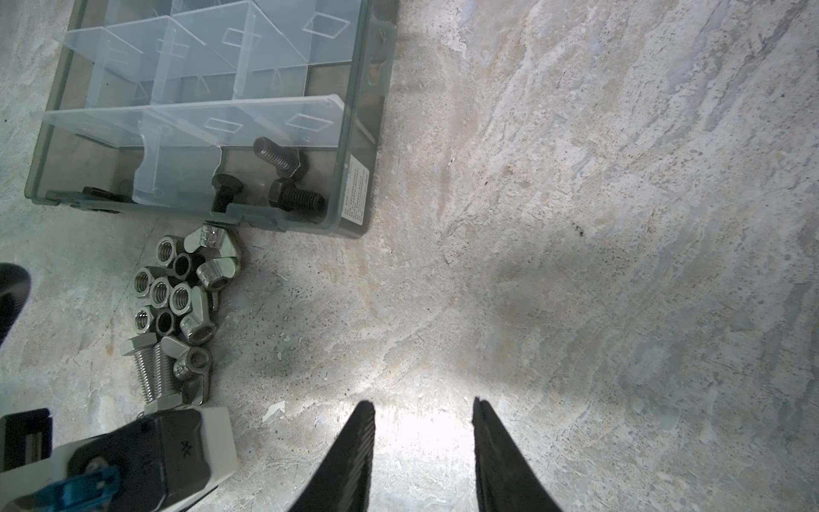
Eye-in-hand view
fingertips to the black hex bolt at (286, 158), forward component along the tool axis only (m)? Roughly is fine. Return JSON.
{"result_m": 0.15}
What's the approach-axis offset to the black screw at (228, 185) from the fingertips (m)? Roughly is fine. Return JSON.
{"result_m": 0.15}
The black screw at (228, 185) sideways from the fingers: how far (m)? Roughly is fine. Return JSON. Use signs: + is right.
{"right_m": -0.14}
Tell me the sideways distance I'd have to cover to line up with the black hex bolt at (286, 158). Give it in m. Roughly is fine. Return JSON. Use signs: + is right.
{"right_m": -0.09}
